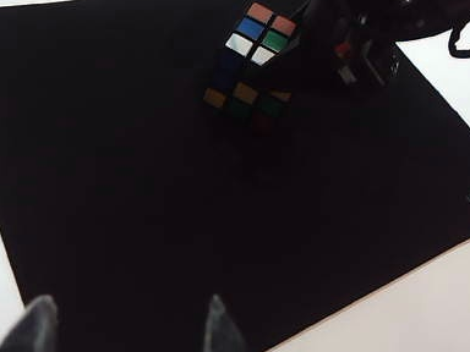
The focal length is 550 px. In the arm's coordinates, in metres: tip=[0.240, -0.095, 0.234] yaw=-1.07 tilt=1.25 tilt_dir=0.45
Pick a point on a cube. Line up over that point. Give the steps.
Cube: pixel (251, 64)
Going straight down, the gripper lands: below the image
Offset right in the image ≈ 0.079 m
Offset up in the image ≈ 0.227 m
Image right, in the arm's axes = (cos(yaw), sin(yaw)) = (cos(-1.07), sin(-1.07)) = (0.480, -0.877)
Image up, in the arm's axes = (-sin(yaw), cos(yaw)) = (0.877, 0.480)
Move = offset right × image right + offset up × image up = 0.079 × (0.480, -0.877) + 0.227 × (0.877, 0.480) = (0.237, 0.040) m
New position = tip + move = (0.240, -0.095) + (0.237, 0.040) = (0.477, -0.055) m
Distance to move = √(0.237² + 0.040²) = 0.240 m
Lined up before the move (within 0.02 m)? 0.240 ≥ 0.02, so no
